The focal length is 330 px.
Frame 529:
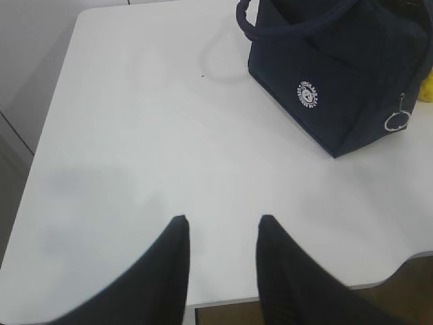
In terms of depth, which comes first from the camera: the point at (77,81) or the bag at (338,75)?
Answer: the bag at (338,75)
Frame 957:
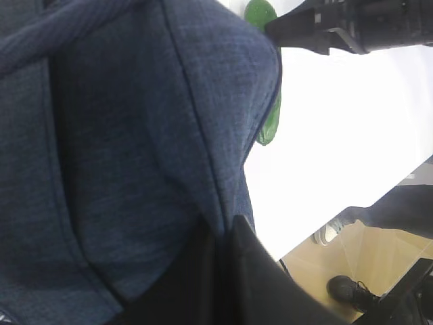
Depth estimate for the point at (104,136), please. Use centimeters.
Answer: around 12.9cm
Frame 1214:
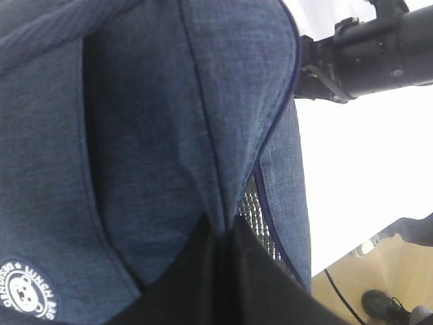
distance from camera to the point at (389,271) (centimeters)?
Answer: around 164.2cm
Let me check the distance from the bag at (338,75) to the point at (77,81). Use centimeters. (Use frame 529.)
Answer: around 39.9cm
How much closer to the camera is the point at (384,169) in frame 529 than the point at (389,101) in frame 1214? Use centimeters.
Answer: 7.3cm
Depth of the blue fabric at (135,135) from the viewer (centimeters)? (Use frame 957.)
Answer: around 12.8cm
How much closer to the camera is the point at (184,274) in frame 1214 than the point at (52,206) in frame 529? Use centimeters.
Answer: 32.0cm
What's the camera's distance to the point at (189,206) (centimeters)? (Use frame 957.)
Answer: around 12.2cm
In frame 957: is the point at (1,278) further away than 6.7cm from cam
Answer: yes
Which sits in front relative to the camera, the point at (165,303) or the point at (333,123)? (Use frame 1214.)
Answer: the point at (165,303)
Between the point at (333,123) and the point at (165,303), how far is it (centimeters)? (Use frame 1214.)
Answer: around 39.7cm
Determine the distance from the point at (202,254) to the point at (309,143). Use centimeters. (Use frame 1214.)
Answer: around 34.4cm
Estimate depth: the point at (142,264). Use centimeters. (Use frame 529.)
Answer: around 8.5cm
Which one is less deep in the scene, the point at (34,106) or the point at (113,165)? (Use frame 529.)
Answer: the point at (113,165)
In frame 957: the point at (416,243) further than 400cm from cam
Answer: no
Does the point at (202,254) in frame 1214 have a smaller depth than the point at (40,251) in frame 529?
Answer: yes
